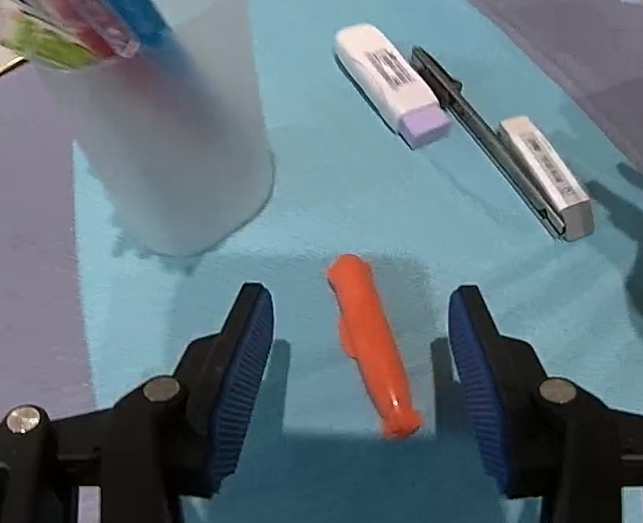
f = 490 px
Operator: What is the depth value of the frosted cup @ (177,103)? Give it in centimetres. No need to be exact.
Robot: 13 centimetres.
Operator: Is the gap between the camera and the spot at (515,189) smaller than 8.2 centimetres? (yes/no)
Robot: No.
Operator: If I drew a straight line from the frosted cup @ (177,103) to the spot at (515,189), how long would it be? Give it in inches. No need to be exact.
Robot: 5 inches.
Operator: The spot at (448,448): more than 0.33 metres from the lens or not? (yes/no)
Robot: No.
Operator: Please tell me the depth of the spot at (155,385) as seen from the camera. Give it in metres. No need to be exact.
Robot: 0.09 metres.
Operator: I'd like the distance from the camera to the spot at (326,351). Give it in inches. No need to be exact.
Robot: 6 inches.
